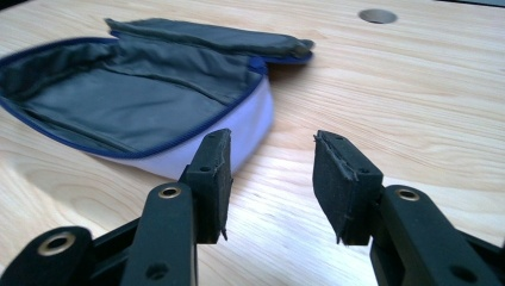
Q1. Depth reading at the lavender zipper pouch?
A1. about 9in

